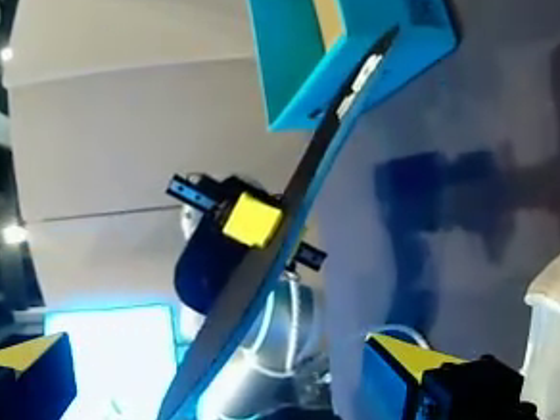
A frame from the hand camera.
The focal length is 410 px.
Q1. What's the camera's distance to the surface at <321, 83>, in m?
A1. 0.472

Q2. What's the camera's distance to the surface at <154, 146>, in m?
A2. 1.772

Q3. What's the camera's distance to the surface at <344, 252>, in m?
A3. 0.813

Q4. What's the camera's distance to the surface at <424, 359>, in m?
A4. 0.099

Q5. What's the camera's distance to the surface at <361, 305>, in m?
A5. 0.752

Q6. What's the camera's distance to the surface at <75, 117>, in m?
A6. 1.647

